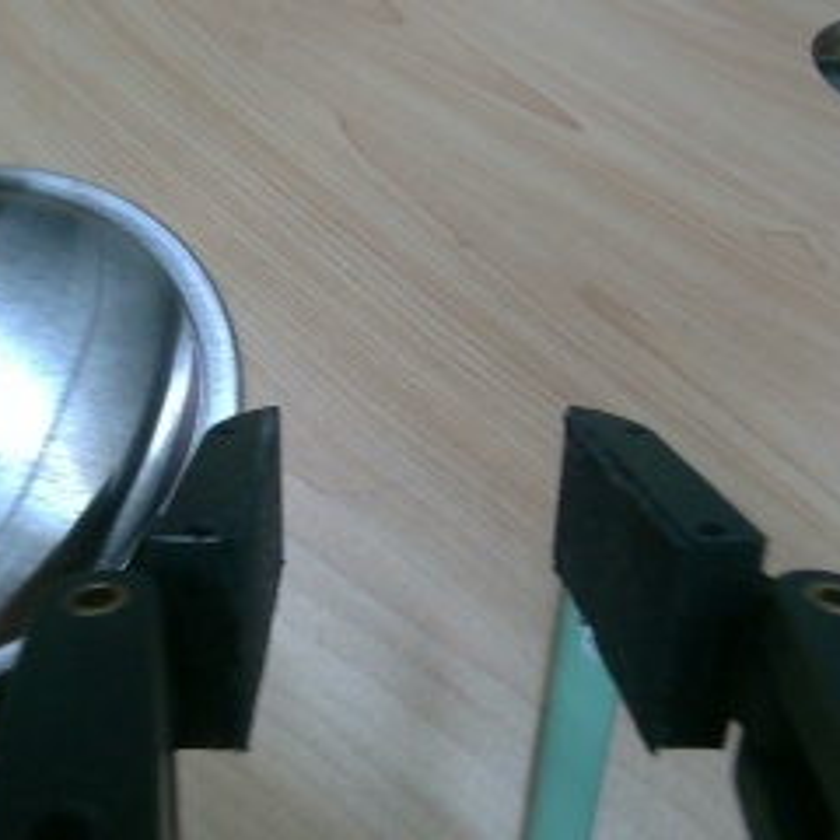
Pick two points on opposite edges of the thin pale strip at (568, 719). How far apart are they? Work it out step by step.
Physical size ≈ 1.5 cm
Endpoints: (539, 714), (611, 727)
Size in pixels = √((611 - 539)² + (727 - 714)²) = 73 px
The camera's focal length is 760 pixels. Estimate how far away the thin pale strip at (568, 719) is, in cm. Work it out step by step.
Distance from the camera = focal length · physical size / size in pixels = 760 · 1.5 / 73 = 15.6 cm
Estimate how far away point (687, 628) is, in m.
0.07
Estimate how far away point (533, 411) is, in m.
0.19
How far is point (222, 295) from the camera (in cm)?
20.3
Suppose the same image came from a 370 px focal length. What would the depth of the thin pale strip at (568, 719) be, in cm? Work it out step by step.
Distance from the camera = focal length · physical size / size in pixels = 370 · 1.5 / 73 = 7.6 cm
